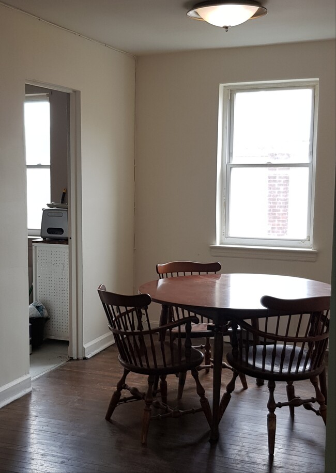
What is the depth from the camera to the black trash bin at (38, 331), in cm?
467.6
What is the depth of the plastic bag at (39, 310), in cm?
470.7
